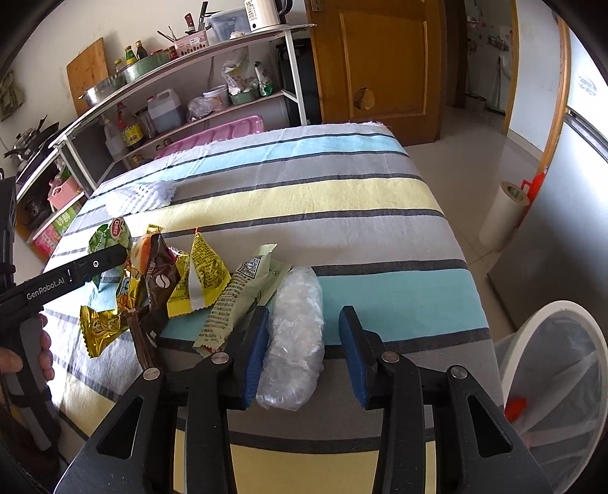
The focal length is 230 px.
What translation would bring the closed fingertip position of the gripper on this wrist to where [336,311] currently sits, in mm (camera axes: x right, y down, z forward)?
(18, -5, 0)

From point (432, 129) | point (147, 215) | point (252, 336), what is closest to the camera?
point (252, 336)

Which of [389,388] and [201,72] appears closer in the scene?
[389,388]

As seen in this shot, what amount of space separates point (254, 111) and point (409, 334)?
126.7cm

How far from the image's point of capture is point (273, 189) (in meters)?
0.212

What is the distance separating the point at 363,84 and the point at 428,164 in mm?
543

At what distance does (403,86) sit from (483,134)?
3.671ft

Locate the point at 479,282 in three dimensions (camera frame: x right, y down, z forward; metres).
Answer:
(0.602, 0.094, 0.625)

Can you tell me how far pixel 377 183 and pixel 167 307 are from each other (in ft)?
0.648

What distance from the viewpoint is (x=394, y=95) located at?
0.942 metres

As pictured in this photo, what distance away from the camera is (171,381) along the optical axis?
66mm

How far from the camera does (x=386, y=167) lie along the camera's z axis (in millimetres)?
212

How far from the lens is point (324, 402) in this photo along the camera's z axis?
9.9 cm

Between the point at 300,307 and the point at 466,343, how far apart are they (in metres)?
0.097

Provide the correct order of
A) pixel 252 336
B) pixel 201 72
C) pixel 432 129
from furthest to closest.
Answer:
pixel 432 129 > pixel 201 72 > pixel 252 336

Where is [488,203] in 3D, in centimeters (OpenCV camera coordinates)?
(90.1, -25.0, 84.8)

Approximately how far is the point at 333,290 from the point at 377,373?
7.1cm

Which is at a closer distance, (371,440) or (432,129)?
(371,440)

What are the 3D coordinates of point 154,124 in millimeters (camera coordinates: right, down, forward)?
(-757, -669, 878)

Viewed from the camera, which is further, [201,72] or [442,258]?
[201,72]

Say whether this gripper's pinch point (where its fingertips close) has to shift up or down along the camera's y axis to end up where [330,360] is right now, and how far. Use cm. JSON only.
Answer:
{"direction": "down", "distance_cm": 1.8}

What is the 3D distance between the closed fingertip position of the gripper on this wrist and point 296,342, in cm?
2.9

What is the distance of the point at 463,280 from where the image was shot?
0.126 m

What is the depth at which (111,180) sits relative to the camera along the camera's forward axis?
352 millimetres

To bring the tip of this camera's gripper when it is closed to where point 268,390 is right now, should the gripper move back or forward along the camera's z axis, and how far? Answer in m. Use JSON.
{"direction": "back", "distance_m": 0.040}

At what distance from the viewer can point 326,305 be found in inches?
5.21

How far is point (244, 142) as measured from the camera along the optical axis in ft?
0.980
